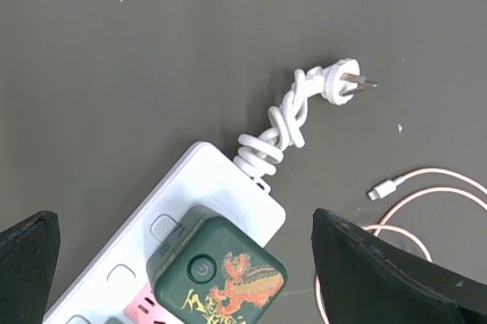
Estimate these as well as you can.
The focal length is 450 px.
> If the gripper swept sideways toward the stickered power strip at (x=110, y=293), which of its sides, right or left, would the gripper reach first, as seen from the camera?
right
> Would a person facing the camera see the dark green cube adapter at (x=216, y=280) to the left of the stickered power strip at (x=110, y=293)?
yes
